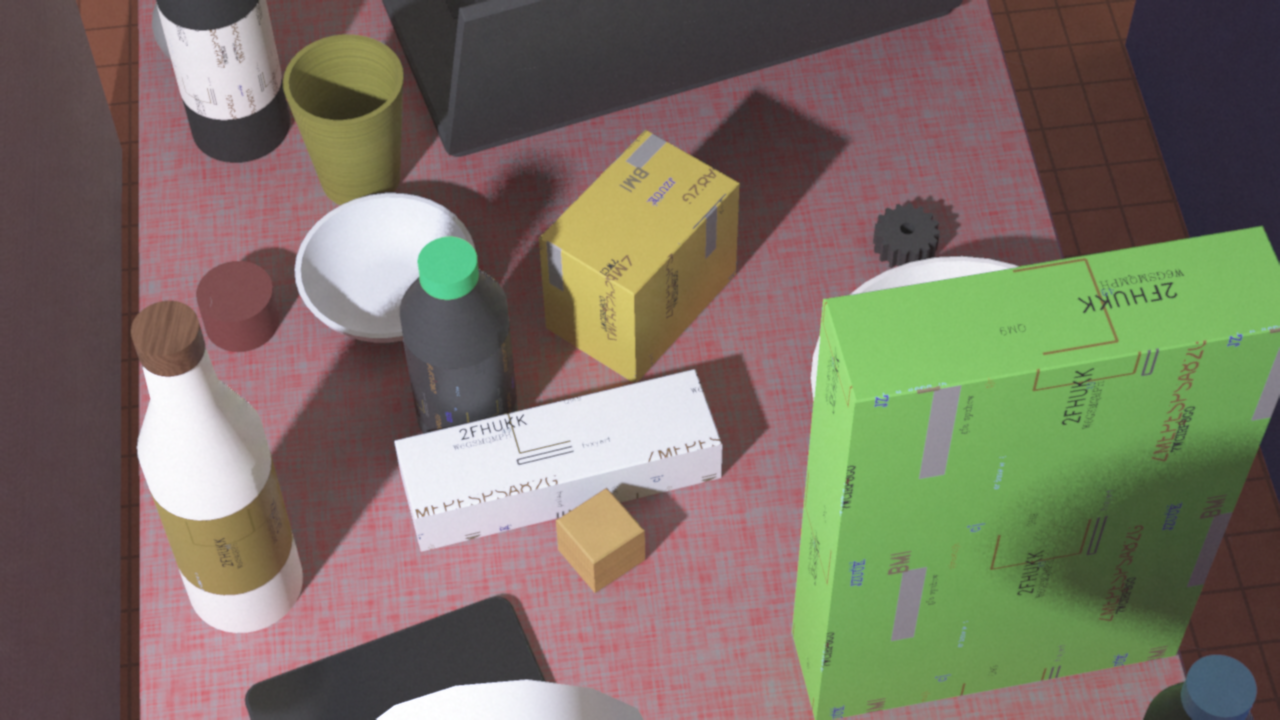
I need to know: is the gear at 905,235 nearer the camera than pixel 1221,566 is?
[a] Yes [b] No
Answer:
a
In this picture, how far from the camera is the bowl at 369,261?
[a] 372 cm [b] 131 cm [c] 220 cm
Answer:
b
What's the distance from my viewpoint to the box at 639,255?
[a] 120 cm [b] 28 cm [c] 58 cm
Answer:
a
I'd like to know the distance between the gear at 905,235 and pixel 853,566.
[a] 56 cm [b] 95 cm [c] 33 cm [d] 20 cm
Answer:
c
